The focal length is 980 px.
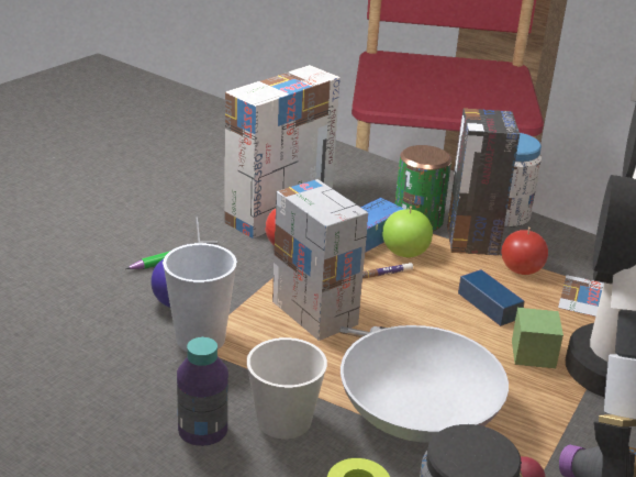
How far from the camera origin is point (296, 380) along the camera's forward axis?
3.508 feet

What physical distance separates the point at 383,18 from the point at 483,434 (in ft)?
5.867

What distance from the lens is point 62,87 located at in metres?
1.819

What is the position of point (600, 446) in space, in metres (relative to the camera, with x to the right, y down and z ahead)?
(0.240, 0.177, 0.829)

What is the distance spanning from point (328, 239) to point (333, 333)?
0.140 m

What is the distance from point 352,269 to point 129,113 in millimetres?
726

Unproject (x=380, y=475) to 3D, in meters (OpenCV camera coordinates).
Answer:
(0.062, 0.234, 0.969)

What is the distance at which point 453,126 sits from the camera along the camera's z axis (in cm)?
221.0

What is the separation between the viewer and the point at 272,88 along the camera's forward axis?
133.8cm

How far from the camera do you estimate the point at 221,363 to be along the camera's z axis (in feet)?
3.281

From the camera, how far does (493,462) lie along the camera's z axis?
848 millimetres

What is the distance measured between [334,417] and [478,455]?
248 mm

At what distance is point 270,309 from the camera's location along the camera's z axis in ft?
4.066

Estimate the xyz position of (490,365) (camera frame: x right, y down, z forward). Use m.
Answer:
(0.193, 0.142, 1.096)

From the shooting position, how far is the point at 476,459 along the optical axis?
0.849m

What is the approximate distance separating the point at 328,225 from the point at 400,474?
0.938 ft

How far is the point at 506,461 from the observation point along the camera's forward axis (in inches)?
33.45
